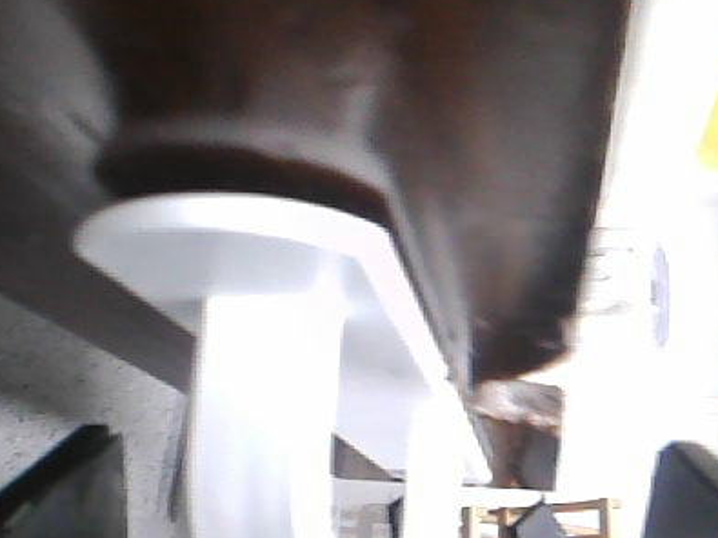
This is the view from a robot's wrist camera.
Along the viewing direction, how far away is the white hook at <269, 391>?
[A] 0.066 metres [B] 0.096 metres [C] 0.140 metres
[B]
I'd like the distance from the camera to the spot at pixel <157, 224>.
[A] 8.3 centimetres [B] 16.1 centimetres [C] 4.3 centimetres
[A]
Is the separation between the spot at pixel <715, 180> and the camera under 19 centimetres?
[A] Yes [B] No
[B]
